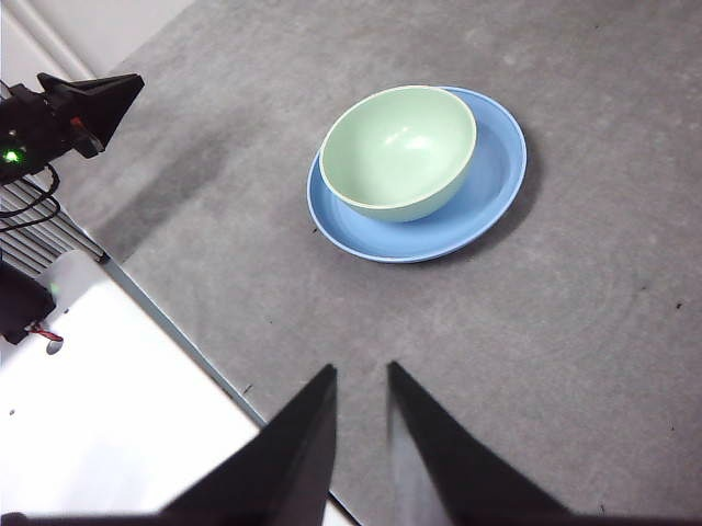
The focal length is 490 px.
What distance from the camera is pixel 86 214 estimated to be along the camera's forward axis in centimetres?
57.2

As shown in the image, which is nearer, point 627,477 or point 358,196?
point 627,477

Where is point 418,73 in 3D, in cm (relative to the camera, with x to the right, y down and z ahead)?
(6.4, -20.4, 54.0)

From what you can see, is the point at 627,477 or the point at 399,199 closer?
the point at 627,477

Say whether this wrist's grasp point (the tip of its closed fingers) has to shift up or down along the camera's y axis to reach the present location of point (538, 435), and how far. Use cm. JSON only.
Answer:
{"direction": "down", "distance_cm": 8.6}

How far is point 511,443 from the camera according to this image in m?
0.331

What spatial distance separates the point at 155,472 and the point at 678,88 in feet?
1.788

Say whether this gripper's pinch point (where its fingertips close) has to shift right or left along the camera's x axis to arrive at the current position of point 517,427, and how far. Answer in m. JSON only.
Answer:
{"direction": "right", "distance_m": 0.105}

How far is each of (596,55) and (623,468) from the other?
37.6 cm

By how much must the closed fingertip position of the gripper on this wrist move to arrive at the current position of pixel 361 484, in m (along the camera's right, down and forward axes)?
(0.000, 0.126, 0.221)

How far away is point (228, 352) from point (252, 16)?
49.3 cm

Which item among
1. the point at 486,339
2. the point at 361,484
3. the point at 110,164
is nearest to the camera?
the point at 361,484

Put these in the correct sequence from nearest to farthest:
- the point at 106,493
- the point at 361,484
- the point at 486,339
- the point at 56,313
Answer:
the point at 361,484 < the point at 486,339 < the point at 106,493 < the point at 56,313

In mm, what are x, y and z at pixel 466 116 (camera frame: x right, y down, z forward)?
(89, -120, 411)

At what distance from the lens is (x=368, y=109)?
458mm

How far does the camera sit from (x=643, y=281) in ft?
1.178

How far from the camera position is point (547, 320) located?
0.363 metres

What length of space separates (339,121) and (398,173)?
7.3 cm

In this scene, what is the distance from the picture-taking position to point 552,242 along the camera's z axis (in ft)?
1.291

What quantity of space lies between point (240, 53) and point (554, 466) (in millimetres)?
595

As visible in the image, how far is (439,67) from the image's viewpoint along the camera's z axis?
535 mm

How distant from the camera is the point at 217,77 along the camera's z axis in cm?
63.8

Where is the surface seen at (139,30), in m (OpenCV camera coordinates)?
(-0.556, -0.587, 1.258)

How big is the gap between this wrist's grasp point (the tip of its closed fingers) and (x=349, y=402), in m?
0.265

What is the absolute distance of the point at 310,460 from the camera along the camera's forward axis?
88 millimetres

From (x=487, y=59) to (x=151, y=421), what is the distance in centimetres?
47.4

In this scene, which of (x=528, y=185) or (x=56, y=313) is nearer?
(x=528, y=185)
